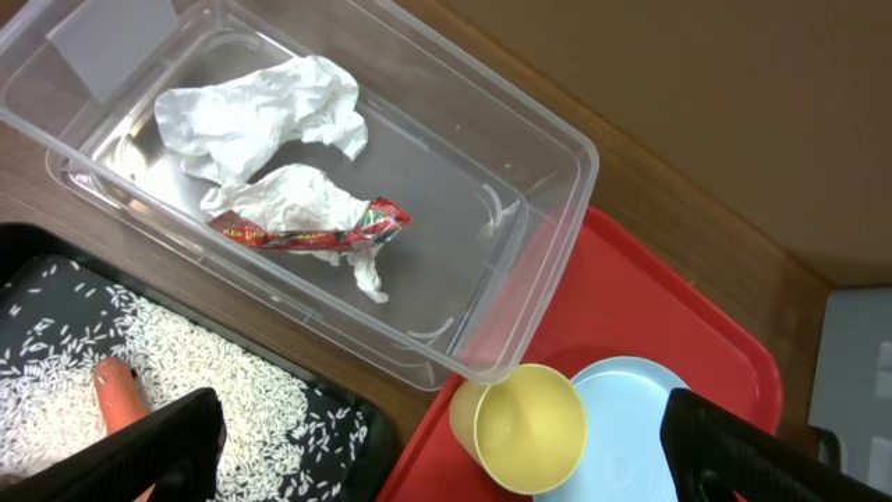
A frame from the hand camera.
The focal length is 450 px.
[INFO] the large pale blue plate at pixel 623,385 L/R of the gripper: right
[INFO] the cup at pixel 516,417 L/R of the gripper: right
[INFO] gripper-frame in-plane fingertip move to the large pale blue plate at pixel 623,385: right by 6.1 inches, down by 8.1 inches
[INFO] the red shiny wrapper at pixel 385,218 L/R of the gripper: left
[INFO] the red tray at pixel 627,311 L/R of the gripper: right
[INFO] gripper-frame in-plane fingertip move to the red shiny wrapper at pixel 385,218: left by 1.6 inches, down by 1.6 inches
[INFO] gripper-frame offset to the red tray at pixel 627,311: right by 6.6 inches, down by 6.3 inches, forward by 11.0 inches
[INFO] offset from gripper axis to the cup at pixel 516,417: right by 2.1 inches, down by 7.7 inches
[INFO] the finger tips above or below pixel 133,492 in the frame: above
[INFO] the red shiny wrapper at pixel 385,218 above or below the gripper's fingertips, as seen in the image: above
